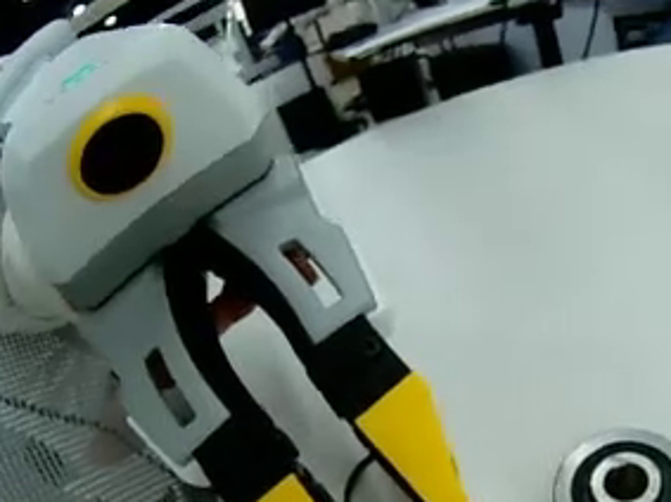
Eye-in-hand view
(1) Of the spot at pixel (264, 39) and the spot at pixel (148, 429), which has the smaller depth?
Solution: The spot at pixel (148, 429).
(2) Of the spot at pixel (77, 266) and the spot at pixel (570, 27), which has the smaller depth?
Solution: The spot at pixel (77, 266).
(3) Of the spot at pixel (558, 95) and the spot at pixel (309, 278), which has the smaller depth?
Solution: The spot at pixel (309, 278).
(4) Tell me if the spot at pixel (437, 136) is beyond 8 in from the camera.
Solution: Yes.
